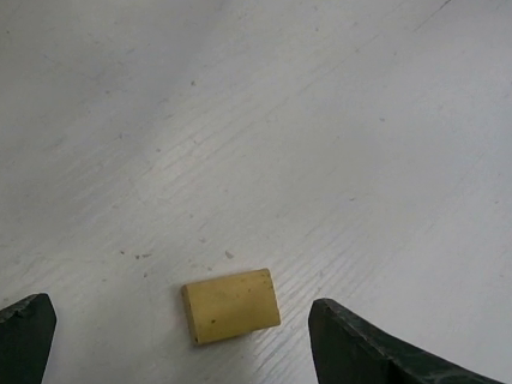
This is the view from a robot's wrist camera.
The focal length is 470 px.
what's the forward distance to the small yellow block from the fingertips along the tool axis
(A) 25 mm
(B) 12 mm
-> B
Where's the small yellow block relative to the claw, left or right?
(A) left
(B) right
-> B
